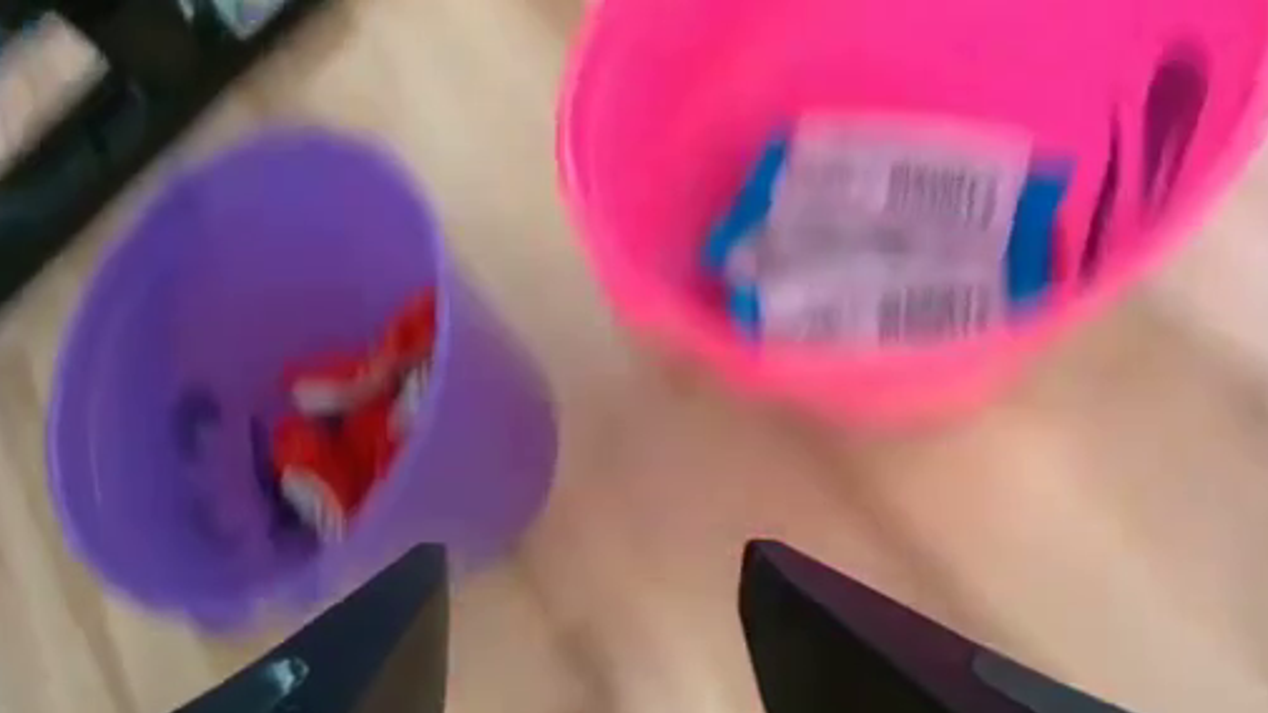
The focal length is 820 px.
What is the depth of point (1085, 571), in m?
0.23
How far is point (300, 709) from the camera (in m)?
0.06
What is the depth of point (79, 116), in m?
0.46
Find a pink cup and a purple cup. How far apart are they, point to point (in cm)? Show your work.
Pink cup: pixel (922, 202), depth ≈ 25.3 cm
Purple cup: pixel (495, 433), depth ≈ 24.5 cm
Difference in the image plane ≈ 15.1 cm
Depth difference = 25.3 - 24.5 = 0.8 cm
Straight-line distance = √(difference in the image plane² + depth difference²) = √(15.1² + 0.8²) = 15.1 cm
